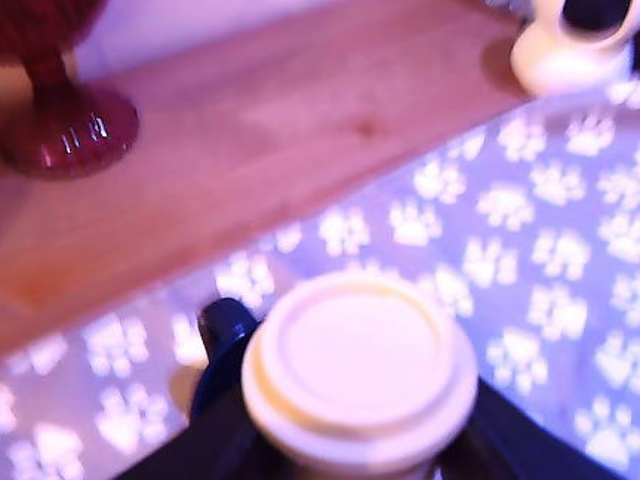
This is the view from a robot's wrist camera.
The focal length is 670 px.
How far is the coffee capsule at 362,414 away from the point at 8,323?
33.2 centimetres.

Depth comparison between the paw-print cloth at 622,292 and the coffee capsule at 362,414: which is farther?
The paw-print cloth.

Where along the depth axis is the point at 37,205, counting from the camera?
42.8 centimetres.

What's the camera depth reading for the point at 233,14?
53.8 centimetres.

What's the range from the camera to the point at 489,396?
10.7 centimetres.

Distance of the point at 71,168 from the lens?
44.3 centimetres.

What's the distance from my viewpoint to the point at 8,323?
37.3 centimetres.

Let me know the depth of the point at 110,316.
37.2 centimetres.

